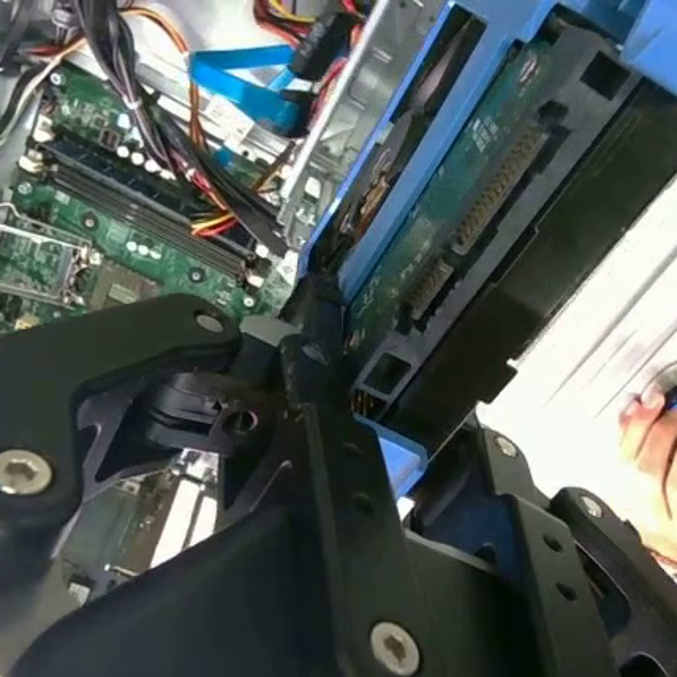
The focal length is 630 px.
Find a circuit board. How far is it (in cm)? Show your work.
Pixel: (432, 244)
Edge pixels: (361, 360), (550, 62)
Size in pixels = sqrt((550 - 361)**2 + (360 - 62)**2) = 353 px
Real size ~ 5.8 cm
Depth = focal length * real size / size in pixels = 630 * 5.8 / 353 = 10.4 cm
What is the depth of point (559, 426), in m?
0.495
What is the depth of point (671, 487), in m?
0.442
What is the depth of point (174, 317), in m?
0.106
